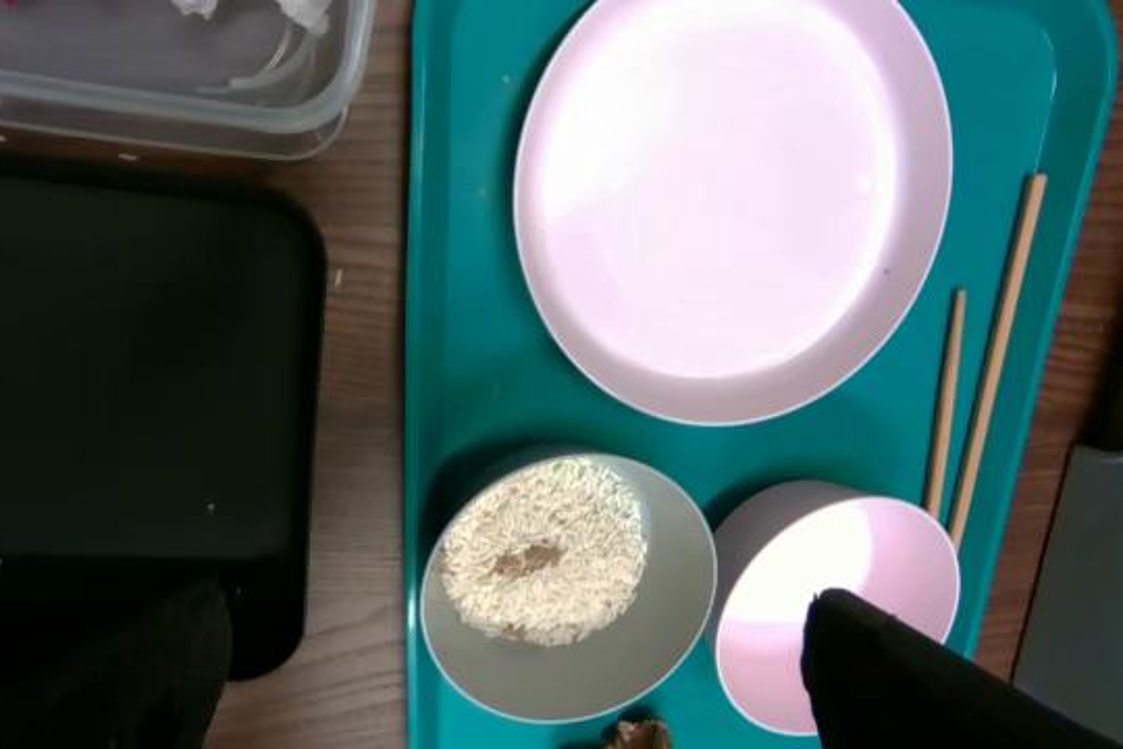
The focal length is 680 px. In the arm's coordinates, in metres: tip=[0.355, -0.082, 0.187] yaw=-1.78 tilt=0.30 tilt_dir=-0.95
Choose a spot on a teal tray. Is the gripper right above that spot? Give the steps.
Teal tray: pixel (502, 396)
Going straight down, the gripper lands at: (424, 354)
Error right in the image: about 0.033 m
Error up in the image: about -0.021 m
Image right, in the arm's axes = (cos(yaw), sin(yaw)) = (cos(-1.78), sin(-1.78)) = (-0.208, -0.978)
Image up, in the arm's axes = (-sin(yaw), cos(yaw)) = (0.978, -0.208)
Move = error right * image right + error up * image up = 0.033 * (-0.208, -0.978) + (-0.021) * (0.978, -0.208) = (-0.027, -0.028) m
Target = tip + move = (0.355, -0.082) + (-0.027, -0.028) = (0.328, -0.110) m
Length of the move = sqrt((-0.027)^2 + (-0.028)^2) = 0.039 m
Lined up (within 0.02 m)? 0.039 >= 0.02, so no
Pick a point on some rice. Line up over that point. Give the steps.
Rice: pixel (543, 541)
Going straight down, the gripper lands at: (424, 354)
Error right in the image: about 0.048 m
Error up in the image: about -0.082 m
Image right, in the arm's axes = (cos(yaw), sin(yaw)) = (cos(-1.78), sin(-1.78)) = (-0.208, -0.978)
Image up, in the arm's axes = (-sin(yaw), cos(yaw)) = (0.978, -0.208)
Move = error right * image right + error up * image up = 0.048 * (-0.208, -0.978) + (-0.082) * (0.978, -0.208) = (-0.090, -0.030) m
Target = tip + move = (0.355, -0.082) + (-0.090, -0.030) = (0.265, -0.112) m
Length of the move = sqrt((-0.090)^2 + (-0.030)^2) = 0.095 m
Lined up before moving (within 0.02 m)? 0.095 >= 0.02, so no
